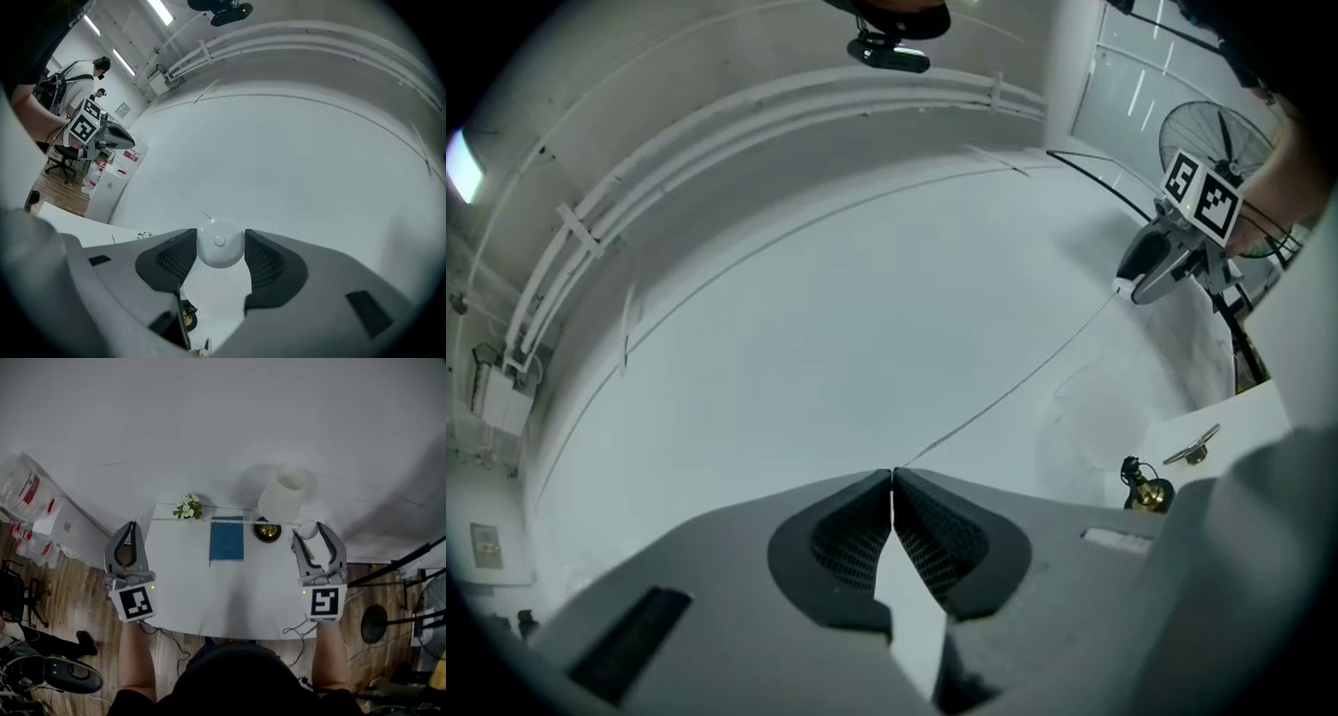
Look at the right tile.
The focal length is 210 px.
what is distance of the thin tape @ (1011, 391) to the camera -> 0.502m, roughly.
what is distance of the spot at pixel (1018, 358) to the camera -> 0.538m, roughly.
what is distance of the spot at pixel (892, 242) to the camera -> 0.767m, roughly.
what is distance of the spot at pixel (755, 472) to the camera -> 0.453m, roughly.
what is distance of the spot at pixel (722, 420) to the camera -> 0.511m, roughly.
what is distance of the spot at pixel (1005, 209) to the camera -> 0.877m, roughly.
